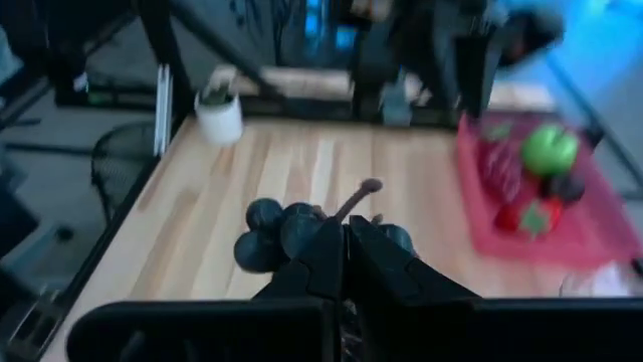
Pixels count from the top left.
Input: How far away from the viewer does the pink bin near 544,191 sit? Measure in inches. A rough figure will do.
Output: That's 20 in.
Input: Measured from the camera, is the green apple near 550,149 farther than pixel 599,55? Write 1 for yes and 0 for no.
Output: 0
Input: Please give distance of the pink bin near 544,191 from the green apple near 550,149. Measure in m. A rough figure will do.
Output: Estimated: 0.07 m.
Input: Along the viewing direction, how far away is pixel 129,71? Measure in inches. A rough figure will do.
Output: Roughly 94 in.
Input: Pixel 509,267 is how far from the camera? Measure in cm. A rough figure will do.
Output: Roughly 44 cm from the viewpoint.
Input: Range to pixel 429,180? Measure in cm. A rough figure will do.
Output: Close to 55 cm.
